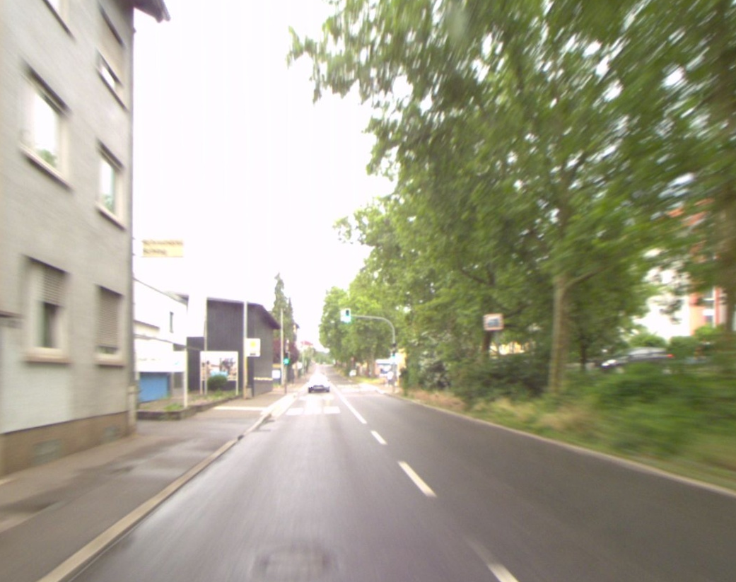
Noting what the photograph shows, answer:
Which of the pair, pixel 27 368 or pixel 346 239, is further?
pixel 346 239

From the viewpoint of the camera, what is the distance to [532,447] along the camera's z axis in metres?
13.2

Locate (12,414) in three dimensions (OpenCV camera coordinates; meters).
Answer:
(-5.17, 1.77, 8.78)

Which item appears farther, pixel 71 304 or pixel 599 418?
pixel 599 418

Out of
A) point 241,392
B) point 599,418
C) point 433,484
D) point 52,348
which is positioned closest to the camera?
point 433,484

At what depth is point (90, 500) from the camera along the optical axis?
7.74m

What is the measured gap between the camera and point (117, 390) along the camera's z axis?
13449 mm

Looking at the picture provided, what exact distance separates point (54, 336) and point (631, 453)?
986cm

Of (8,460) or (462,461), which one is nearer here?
(8,460)

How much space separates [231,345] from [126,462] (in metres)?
27.3

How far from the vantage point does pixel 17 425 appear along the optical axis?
8882 mm

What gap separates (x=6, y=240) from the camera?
29.2ft

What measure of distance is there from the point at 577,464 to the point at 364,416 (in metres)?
12.3

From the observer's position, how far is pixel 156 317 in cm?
2747

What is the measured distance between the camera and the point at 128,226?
14.8 metres

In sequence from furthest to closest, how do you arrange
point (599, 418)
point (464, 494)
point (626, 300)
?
point (626, 300) → point (599, 418) → point (464, 494)

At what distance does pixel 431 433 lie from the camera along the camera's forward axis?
1631cm

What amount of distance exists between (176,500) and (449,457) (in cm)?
542

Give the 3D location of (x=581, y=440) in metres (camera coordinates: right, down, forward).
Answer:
(4.11, 2.95, 12.64)

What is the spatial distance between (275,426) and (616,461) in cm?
1178

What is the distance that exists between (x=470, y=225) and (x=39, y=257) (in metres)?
15.5

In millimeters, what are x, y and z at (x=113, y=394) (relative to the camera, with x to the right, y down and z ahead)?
(-5472, 2218, 13180)

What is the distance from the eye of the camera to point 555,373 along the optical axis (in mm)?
17805
